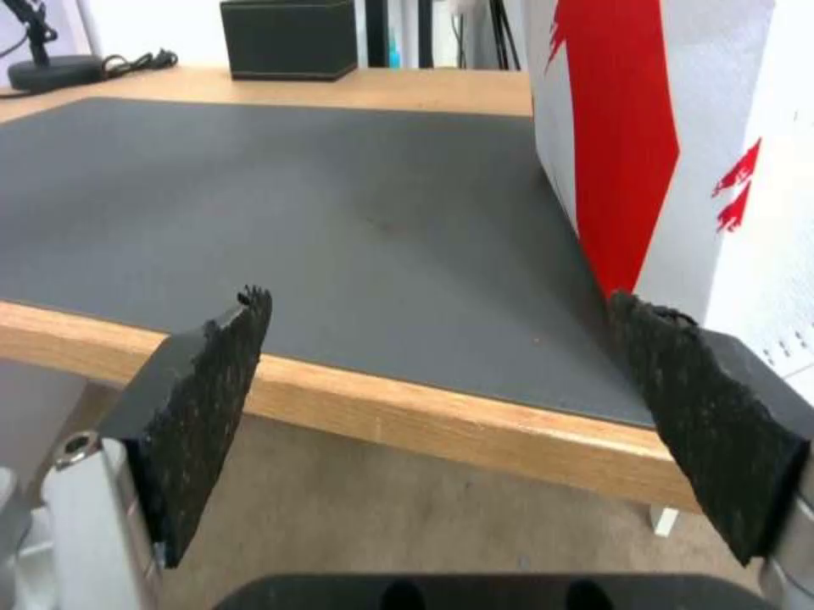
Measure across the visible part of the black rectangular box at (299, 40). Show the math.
Real size ≈ 22.7 cm
Opposite edges: (225, 40), (356, 40)
Size in pixels = 356 − 225 = 131 px
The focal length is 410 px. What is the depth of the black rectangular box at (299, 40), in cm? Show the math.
Depth = focal length × real size ÷ size in pixels = 410 × 22.7 ÷ 131 = 71.0 cm
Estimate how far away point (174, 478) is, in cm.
8.0
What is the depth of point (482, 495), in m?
1.05
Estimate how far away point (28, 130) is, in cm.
54.0
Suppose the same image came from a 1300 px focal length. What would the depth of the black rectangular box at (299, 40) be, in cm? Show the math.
Depth = focal length × real size ÷ size in pixels = 1300 × 22.7 ÷ 131 = 225.3 cm
